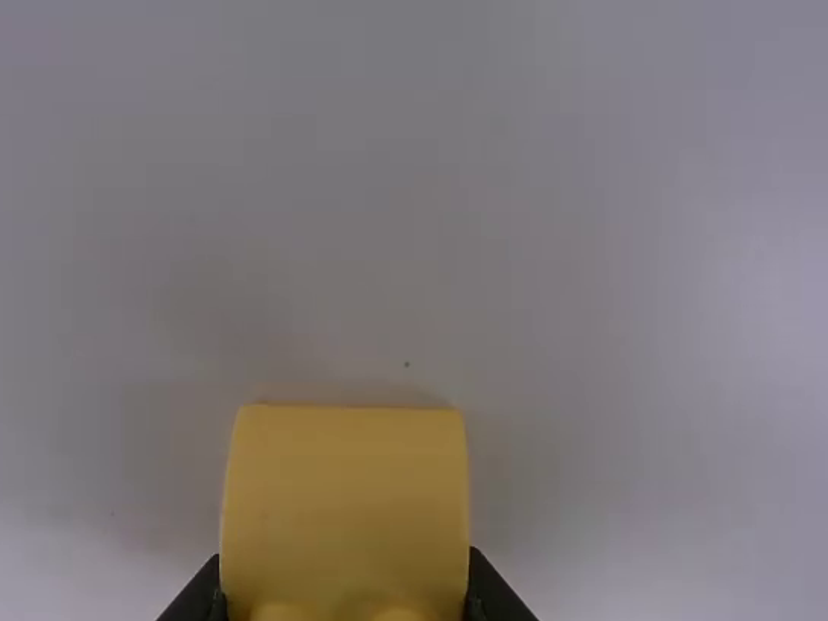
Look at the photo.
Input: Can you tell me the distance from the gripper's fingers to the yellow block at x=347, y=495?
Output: 2.4 centimetres
